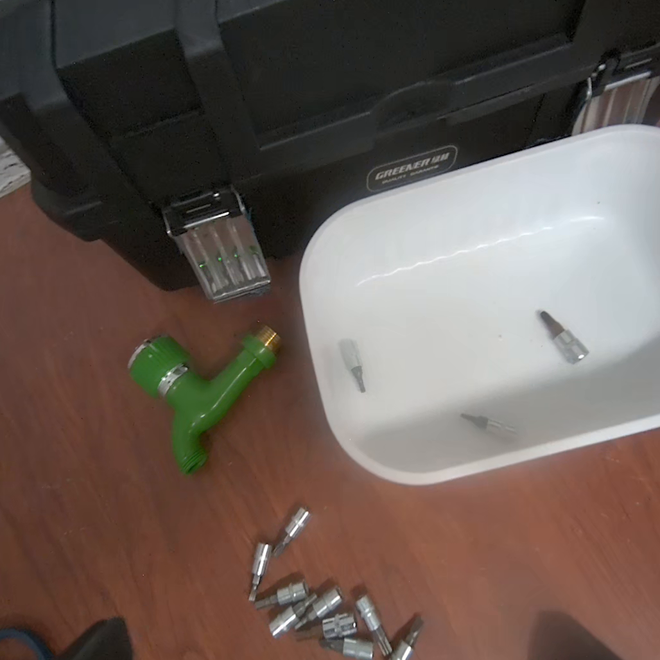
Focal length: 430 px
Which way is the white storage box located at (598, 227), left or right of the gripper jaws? right
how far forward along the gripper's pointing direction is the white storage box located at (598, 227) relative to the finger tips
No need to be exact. ~26 centimeters
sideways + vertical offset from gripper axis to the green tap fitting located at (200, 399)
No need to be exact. left 9 centimeters, then down 5 centimeters
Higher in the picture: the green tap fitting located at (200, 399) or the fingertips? the green tap fitting located at (200, 399)
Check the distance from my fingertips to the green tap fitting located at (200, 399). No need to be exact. ~22 centimeters
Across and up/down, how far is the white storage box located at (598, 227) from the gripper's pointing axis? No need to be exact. right 19 centimeters, then up 4 centimeters
